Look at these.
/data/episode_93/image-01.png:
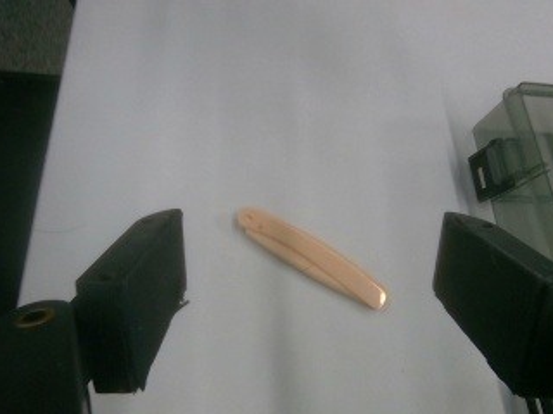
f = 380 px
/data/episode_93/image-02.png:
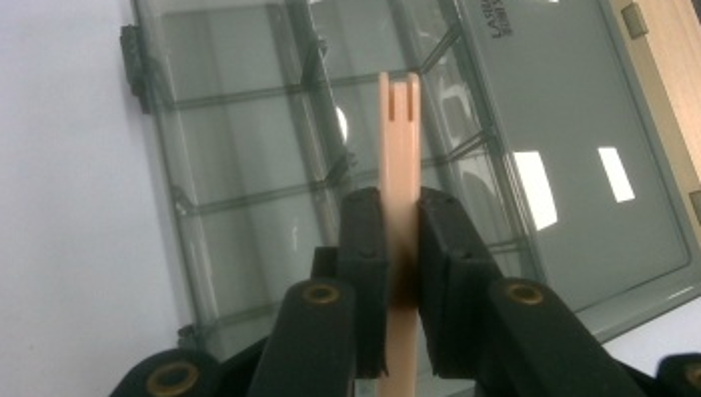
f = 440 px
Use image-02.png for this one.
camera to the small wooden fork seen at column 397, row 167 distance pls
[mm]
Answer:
84
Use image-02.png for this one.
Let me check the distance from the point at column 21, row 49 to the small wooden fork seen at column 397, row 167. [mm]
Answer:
189
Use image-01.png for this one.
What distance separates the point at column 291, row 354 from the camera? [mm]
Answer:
167
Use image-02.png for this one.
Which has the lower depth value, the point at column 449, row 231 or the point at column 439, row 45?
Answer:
point at column 449, row 231
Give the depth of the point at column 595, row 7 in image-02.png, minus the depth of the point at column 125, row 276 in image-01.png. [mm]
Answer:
187
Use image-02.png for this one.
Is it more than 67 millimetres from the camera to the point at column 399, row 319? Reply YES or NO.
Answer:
YES
